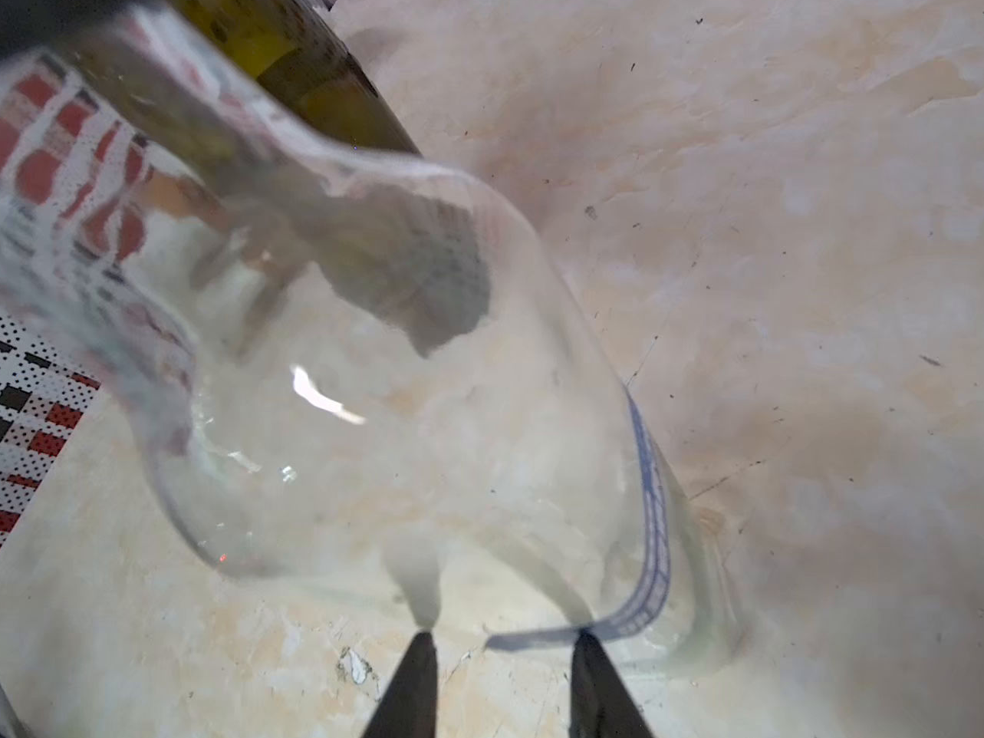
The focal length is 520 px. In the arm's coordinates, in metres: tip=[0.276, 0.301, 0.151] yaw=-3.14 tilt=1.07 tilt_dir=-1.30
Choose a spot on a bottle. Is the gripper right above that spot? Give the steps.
Bottle: pixel (278, 41)
Spot straight below the gripper: (649, 694)
Gap right in the picture ~ -0.077 m
Gap up in the picture ~ 0.199 m
Picture right, in the arm's axes = (cos(yaw), sin(yaw)) = (cos(-3.14), sin(-3.14)) = (-1.000, -0.002)
Picture up, in the arm's axes = (-sin(yaw), cos(yaw)) = (0.002, -1.000)
Move = gap right * picture right + gap up * picture up = -0.077 * (-1.000, -0.002) + 0.199 * (0.002, -1.000) = (0.077, -0.199) m
Target = tip + move = (0.276, 0.301) + (0.077, -0.199) = (0.353, 0.102) m
Length of the move = sqrt(0.077**2 + (-0.199)**2) = 0.213 m
Lined up (within 0.02 m)? 0.213 >= 0.02, so no
